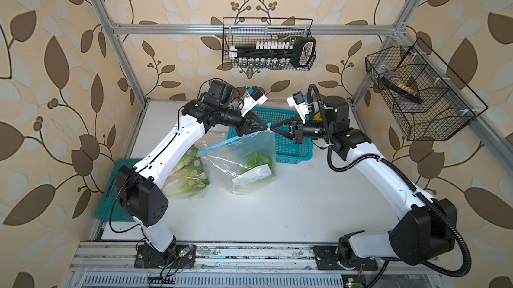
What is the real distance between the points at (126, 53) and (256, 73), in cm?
62.9
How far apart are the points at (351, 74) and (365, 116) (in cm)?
25.1
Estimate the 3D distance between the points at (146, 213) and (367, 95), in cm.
118.5
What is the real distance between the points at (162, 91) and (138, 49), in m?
0.261
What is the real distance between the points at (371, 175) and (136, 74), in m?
1.106
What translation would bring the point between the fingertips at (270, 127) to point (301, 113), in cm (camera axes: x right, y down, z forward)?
8.6, -4.3, -5.5
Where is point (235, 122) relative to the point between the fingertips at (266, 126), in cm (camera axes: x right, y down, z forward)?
-10.1, -1.4, -6.2
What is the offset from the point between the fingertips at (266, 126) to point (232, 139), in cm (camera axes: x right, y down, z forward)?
-11.1, 4.4, 3.3
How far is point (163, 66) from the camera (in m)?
1.104
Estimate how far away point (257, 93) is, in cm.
63.8
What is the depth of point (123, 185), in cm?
45.5
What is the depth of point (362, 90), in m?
1.183
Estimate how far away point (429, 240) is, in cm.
41.1
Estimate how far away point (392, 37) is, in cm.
93.4
